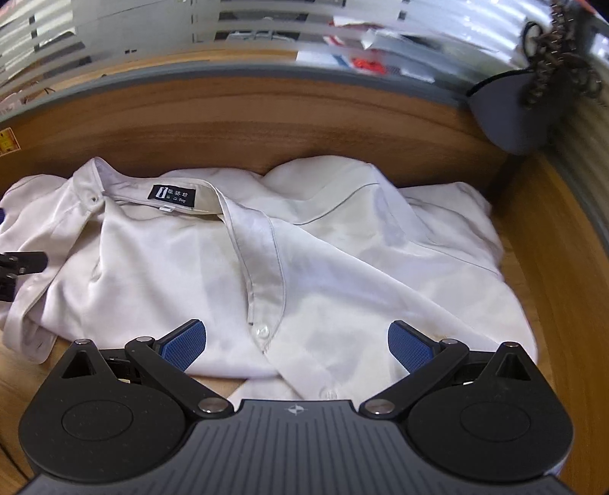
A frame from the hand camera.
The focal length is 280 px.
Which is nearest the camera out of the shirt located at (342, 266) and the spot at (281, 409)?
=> the spot at (281, 409)
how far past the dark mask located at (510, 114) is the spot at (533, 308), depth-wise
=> about 38 mm
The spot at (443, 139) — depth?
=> about 234 mm
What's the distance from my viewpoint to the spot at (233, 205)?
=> about 181 mm
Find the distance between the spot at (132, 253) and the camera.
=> about 176 mm
